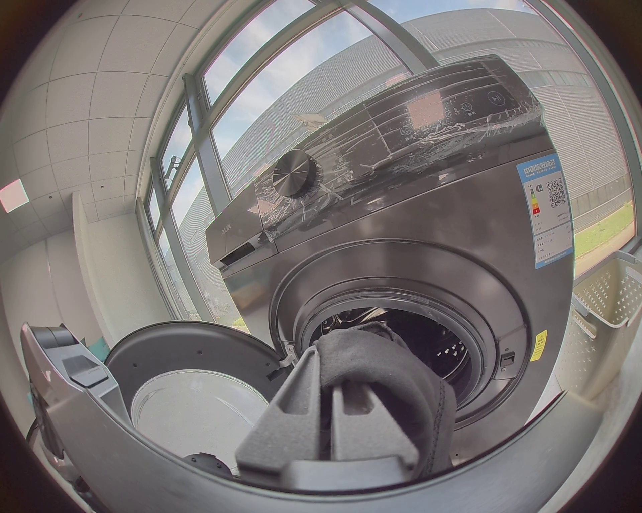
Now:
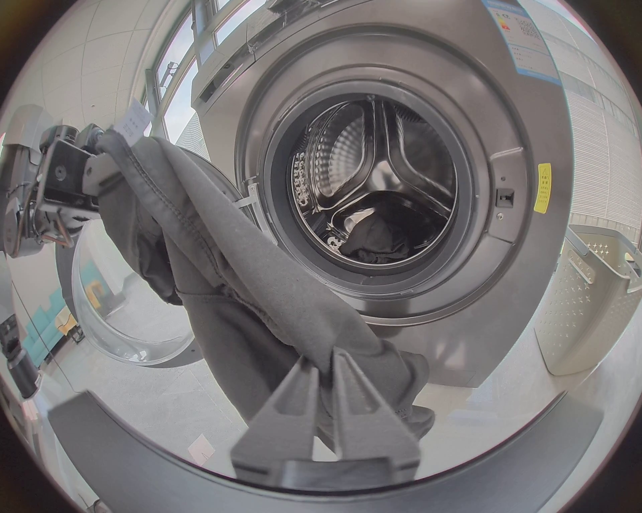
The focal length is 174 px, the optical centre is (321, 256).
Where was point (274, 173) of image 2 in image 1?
[310, 343]
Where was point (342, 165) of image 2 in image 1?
hidden
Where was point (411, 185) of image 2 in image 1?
hidden
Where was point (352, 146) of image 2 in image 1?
hidden
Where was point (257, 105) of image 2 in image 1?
[287, 291]
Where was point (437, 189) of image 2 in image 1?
hidden
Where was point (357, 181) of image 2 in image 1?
hidden
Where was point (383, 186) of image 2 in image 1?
hidden
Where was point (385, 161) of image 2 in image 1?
hidden
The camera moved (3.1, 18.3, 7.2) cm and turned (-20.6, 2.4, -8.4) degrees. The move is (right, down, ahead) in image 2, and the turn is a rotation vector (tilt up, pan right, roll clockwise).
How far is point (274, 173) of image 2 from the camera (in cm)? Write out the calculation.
Match in image 1: (310, 343)
Lens distortion: too large to triangulate
Estimated depth ≈ 27.4 cm
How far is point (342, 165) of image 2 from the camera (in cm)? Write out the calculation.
Match in image 1: hidden, so can't triangulate
Estimated depth ≈ 49.8 cm
